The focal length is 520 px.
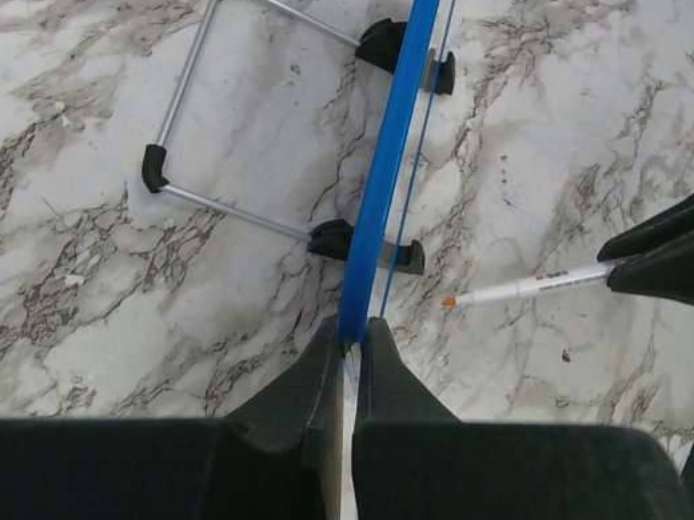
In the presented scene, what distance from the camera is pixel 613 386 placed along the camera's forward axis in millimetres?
380

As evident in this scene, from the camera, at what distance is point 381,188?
106mm

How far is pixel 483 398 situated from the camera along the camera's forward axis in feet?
1.112

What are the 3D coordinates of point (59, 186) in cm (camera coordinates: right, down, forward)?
(-14.8, -3.8, 27.8)

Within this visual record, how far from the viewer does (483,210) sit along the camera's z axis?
1.222 feet

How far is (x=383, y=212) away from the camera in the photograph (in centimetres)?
10.6

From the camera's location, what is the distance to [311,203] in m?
0.326

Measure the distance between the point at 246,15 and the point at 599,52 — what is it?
12.58 inches

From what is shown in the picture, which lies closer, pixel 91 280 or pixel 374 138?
pixel 91 280

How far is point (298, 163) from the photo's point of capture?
329 mm

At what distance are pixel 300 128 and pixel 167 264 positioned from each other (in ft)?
0.389

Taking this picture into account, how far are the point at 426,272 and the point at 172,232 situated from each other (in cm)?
15.8

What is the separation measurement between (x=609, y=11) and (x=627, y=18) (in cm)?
2.5

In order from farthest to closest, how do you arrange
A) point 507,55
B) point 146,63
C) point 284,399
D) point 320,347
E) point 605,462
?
point 507,55
point 146,63
point 320,347
point 284,399
point 605,462

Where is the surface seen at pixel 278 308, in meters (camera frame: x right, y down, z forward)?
(-0.039, 0.028, 0.304)

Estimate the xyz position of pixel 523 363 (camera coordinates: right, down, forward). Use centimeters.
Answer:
(12.3, 7.2, 35.6)

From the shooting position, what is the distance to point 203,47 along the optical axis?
0.323m

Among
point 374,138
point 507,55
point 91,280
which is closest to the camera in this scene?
point 91,280

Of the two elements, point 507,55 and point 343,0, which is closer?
point 343,0

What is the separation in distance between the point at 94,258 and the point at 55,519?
0.269 meters

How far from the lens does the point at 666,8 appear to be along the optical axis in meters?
0.515

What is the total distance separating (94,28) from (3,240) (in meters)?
0.130

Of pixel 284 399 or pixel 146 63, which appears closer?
pixel 284 399
